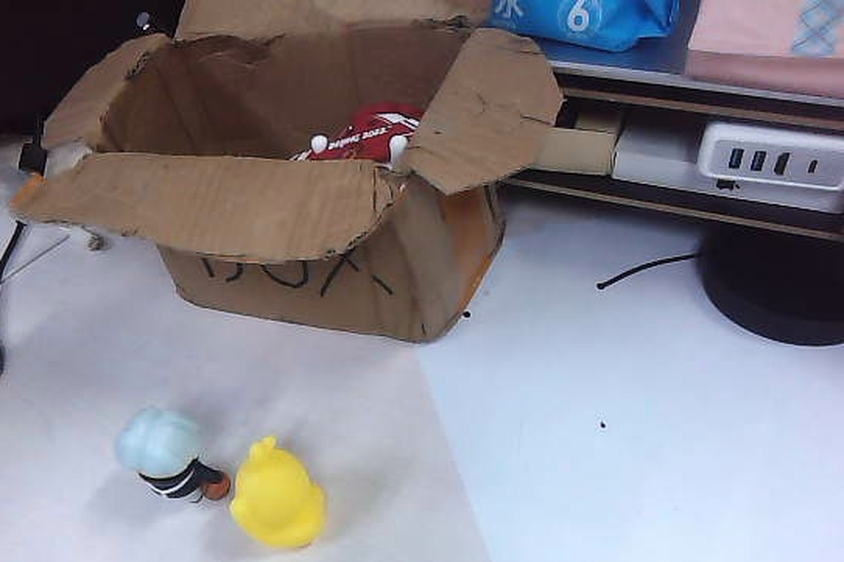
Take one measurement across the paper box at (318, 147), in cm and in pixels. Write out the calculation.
Physical size: about 26.5 cm
Edges: (109, 56), (501, 227)
Size in the image = sqrt((501 - 109)^2 + (227 - 56)^2) = 428 px
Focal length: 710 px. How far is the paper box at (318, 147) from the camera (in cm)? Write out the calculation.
Distance from the camera = focal length * physical size / size in the image = 710 * 26.5 / 428 = 44.0 cm
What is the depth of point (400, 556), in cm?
34.6
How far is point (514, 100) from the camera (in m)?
0.341
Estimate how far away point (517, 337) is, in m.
0.432
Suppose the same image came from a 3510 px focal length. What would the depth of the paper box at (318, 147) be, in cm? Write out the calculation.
Distance from the camera = focal length * physical size / size in the image = 3510 * 26.5 / 428 = 217.3 cm
